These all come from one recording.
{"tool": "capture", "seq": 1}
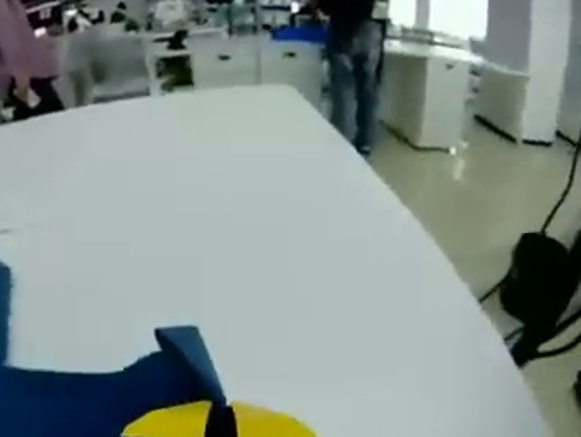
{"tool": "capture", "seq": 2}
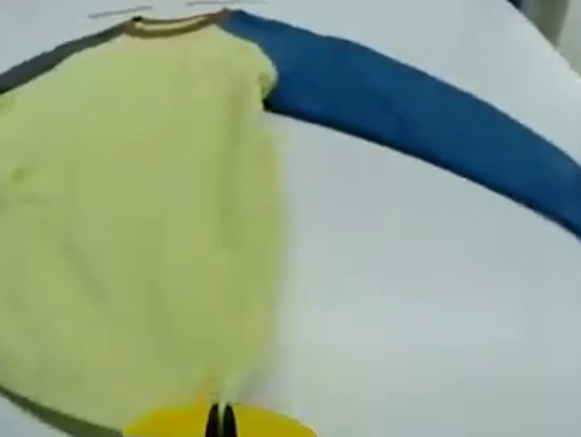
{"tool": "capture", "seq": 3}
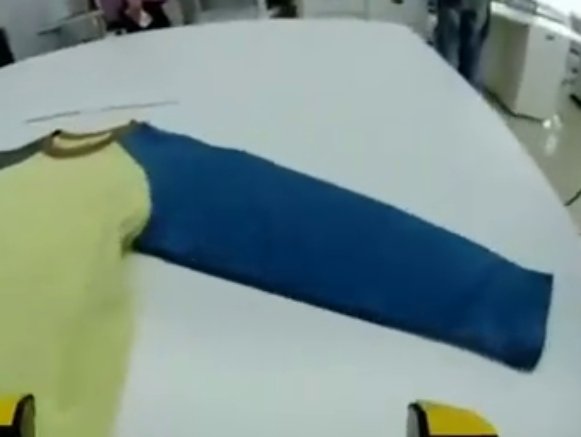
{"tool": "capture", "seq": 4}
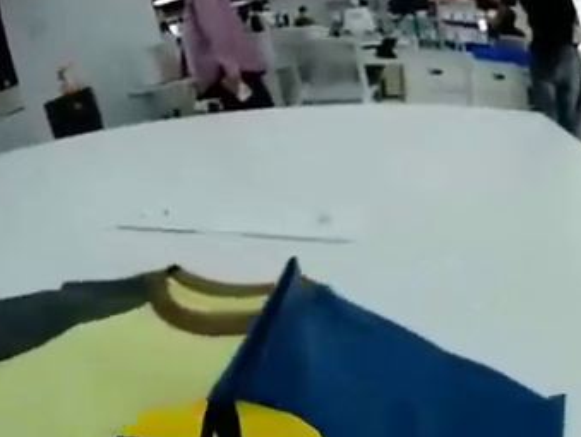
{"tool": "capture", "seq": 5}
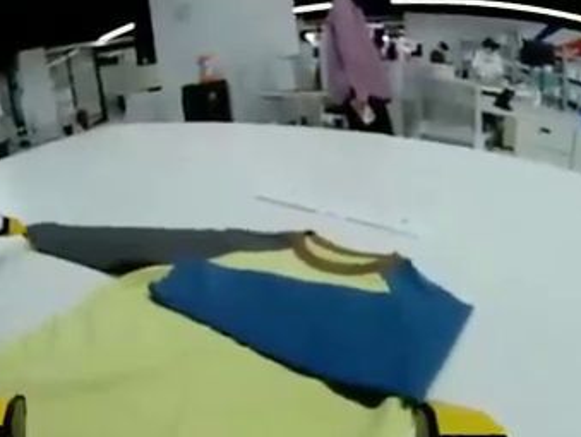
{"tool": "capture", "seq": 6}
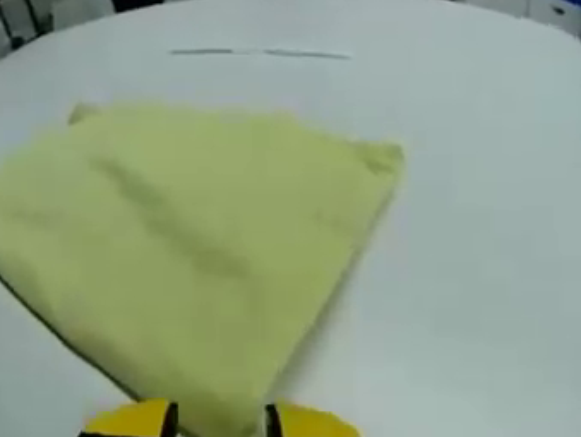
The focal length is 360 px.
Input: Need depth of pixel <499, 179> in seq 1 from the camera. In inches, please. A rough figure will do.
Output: approximately 94 inches
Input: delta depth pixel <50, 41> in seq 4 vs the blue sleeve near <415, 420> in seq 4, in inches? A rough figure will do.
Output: approximately 84 inches
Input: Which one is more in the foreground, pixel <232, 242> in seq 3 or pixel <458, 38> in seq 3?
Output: pixel <232, 242> in seq 3
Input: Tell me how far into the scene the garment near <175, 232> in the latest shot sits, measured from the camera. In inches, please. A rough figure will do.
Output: approximately 8 inches
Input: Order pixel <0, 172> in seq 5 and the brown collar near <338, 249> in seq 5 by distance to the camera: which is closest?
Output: the brown collar near <338, 249> in seq 5
